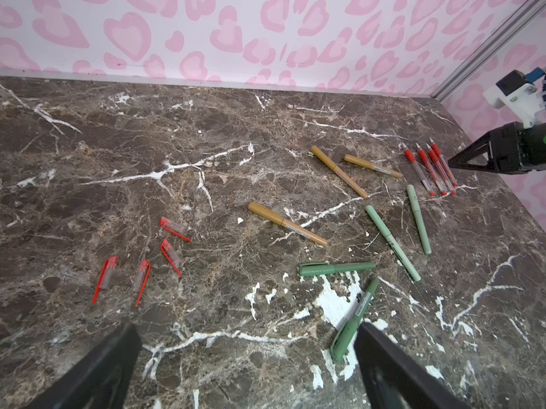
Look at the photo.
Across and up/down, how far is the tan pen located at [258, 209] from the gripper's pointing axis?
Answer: It's 2.6 cm to the right and 8.0 cm down in the gripper's frame.
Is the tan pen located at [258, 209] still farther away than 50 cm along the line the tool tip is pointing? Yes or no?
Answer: No
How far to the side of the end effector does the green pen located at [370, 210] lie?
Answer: I'd say 23.4 cm to the right.
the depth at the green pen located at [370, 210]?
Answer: About 41.8 cm.
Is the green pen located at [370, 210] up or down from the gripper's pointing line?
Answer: It's down.
